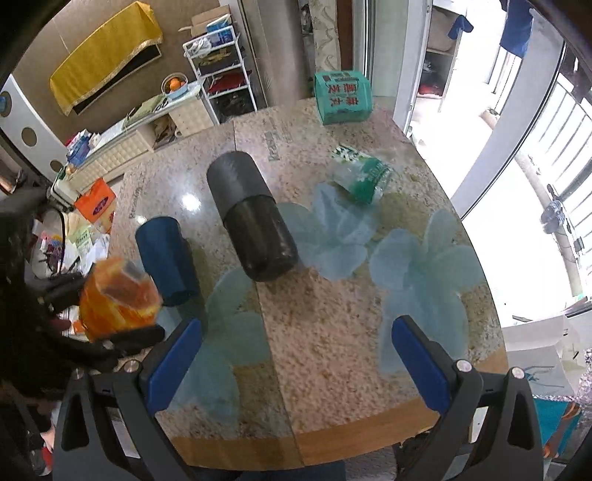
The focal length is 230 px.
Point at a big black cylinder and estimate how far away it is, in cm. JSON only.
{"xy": [251, 214], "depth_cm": 25.6}
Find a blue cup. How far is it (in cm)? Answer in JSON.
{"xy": [166, 255], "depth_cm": 26.4}
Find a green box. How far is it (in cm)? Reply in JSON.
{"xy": [342, 96], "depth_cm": 32.0}
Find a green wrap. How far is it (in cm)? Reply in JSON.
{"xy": [360, 177], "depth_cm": 27.3}
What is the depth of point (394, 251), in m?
0.29
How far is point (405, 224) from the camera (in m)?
0.30
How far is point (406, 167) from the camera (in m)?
0.34
